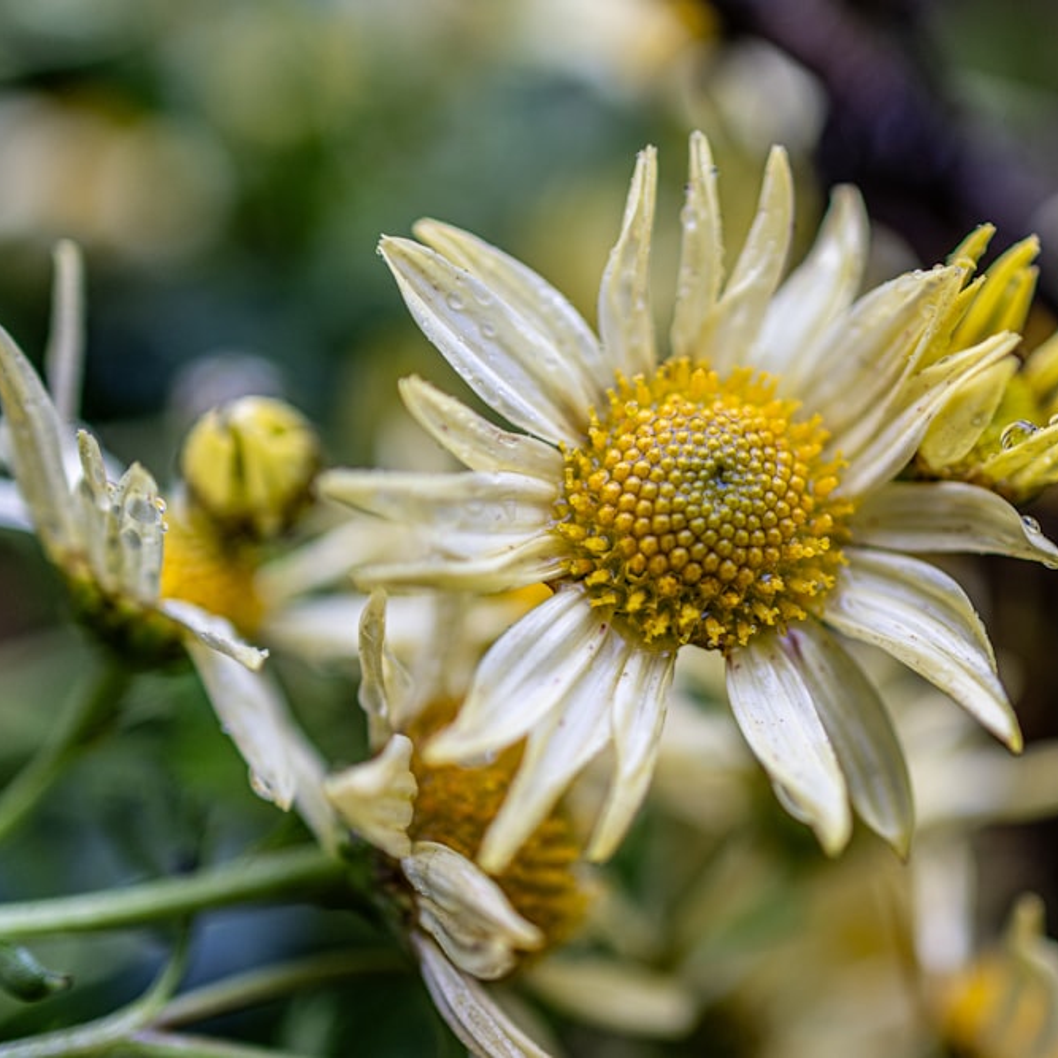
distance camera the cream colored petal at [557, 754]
About 12.6 centimetres.

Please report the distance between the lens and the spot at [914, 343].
13.4 centimetres or so.

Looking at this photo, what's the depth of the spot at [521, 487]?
Close to 13.2 centimetres.

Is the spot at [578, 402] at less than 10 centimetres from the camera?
No

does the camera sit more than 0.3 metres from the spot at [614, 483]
No

